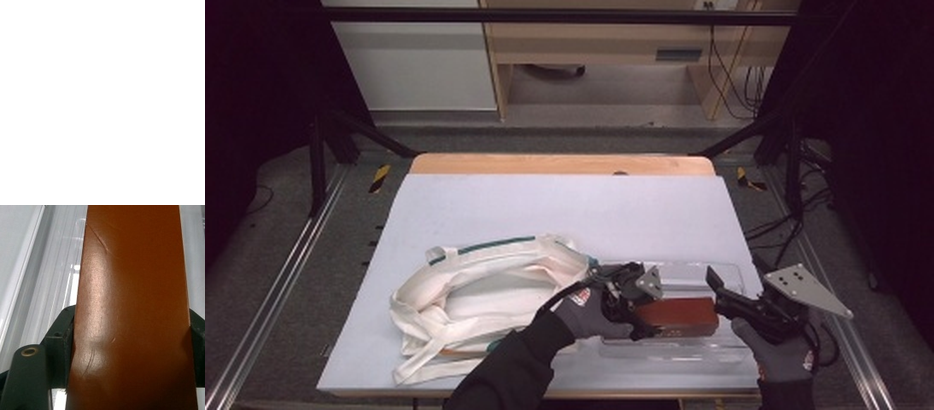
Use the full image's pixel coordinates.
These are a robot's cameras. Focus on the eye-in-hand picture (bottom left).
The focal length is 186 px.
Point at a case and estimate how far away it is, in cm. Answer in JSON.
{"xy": [134, 303], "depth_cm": 7.6}
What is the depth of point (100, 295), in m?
0.079
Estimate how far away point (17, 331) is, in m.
0.163
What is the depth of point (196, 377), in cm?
7.0
